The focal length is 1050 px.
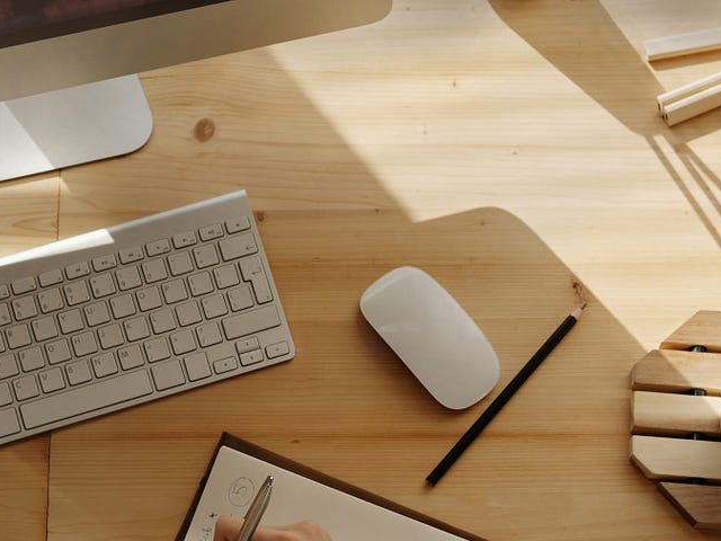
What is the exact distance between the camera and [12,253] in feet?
2.42

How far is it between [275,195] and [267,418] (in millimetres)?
174

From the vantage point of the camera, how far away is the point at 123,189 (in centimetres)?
77

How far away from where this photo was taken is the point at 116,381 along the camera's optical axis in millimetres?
695

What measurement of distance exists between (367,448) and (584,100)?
1.08ft

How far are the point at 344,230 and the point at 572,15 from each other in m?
0.27

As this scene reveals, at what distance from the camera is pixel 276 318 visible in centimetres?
72

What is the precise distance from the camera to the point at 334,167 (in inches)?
31.3

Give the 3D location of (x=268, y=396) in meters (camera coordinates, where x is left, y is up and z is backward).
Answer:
(0.06, -0.09, -0.71)

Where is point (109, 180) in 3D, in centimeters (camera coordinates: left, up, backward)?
(19, 7, -77)

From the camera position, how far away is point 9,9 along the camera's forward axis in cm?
62

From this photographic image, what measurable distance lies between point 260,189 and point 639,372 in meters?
0.30

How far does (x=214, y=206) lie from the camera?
2.42ft

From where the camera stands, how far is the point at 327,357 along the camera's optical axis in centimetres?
73

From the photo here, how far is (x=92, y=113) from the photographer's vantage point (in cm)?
78

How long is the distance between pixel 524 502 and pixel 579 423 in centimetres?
7

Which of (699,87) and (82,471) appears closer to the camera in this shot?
(82,471)

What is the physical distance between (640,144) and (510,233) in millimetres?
130

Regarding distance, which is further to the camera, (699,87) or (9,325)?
(699,87)

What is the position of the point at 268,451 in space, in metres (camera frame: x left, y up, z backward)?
(0.06, -0.12, -0.69)
